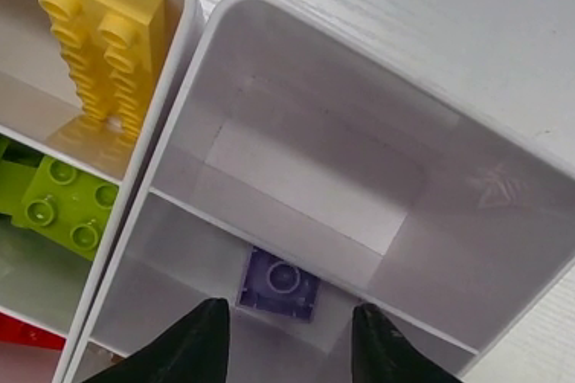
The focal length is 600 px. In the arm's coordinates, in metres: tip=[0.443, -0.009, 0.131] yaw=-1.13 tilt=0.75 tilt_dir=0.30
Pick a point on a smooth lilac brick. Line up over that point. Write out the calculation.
Smooth lilac brick: at (278, 289)
Going straight down, the gripper lands at: (265, 257)
Error right in the picture ≈ 0.005 m
Error up in the picture ≈ -0.012 m
Picture right, in the arm's axes = (cos(yaw), sin(yaw)) = (cos(-1.13), sin(-1.13)) = (0.427, -0.904)
Picture up, in the arm's axes = (-sin(yaw), cos(yaw)) = (0.904, 0.427)
Move = error right × picture right + error up × picture up = 0.005 × (0.427, -0.904) + (-0.012) × (0.904, 0.427) = (-0.009, -0.010) m
Goal = tip + move = (0.443, -0.009) + (-0.009, -0.010) = (0.434, -0.019) m
Distance to move = √((-0.009)² + (-0.010)²) = 0.013 m
Lined up to begin with (within 0.02 m)? 0.013 < 0.02, so yes
